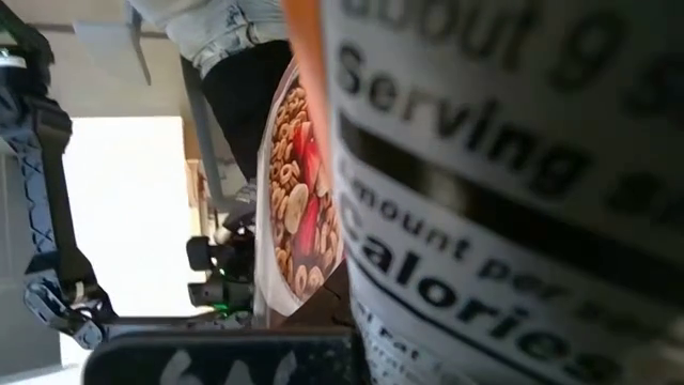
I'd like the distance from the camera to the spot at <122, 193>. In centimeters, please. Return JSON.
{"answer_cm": 218.4}
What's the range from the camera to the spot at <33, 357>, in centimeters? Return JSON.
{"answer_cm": 200.1}
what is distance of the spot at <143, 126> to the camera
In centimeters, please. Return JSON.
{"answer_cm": 222.9}
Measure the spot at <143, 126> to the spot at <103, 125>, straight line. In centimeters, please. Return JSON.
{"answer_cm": 23.3}
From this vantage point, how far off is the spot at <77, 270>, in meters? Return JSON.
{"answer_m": 0.524}
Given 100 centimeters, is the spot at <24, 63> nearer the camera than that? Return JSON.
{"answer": true}
